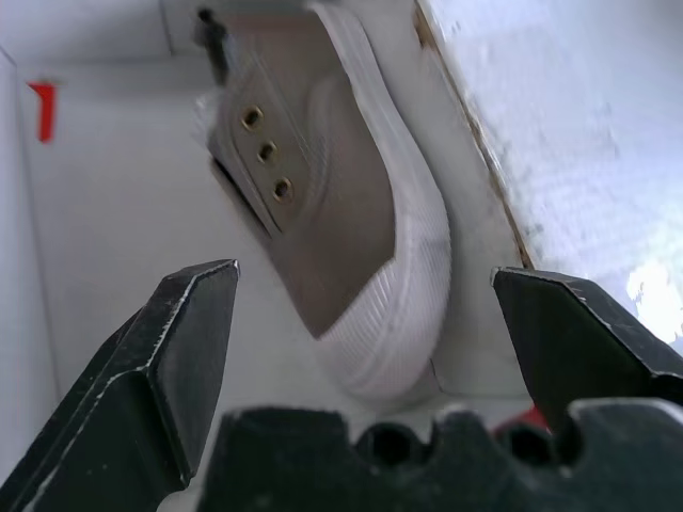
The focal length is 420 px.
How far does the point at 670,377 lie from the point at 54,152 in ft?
0.72

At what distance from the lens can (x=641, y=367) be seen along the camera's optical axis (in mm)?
60

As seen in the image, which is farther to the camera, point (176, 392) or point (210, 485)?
point (176, 392)

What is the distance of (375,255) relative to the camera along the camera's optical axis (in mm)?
123

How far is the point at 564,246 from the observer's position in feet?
0.37

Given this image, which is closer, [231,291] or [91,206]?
[231,291]

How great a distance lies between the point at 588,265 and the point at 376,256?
58 millimetres

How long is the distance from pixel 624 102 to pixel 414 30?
0.08 m

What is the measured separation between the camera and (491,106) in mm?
123

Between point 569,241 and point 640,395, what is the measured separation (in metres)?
0.06

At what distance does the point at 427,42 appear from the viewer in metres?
0.13

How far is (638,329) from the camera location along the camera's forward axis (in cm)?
6.6

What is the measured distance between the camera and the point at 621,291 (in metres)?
0.11

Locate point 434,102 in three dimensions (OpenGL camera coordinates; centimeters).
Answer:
(3.0, 4.6, -12.7)

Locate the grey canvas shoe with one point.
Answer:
(351, 256)

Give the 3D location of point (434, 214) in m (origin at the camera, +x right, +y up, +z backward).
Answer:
(0.030, 0.012, -0.127)

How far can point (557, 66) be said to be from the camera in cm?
14.0

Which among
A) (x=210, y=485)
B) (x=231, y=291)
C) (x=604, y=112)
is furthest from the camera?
(x=604, y=112)
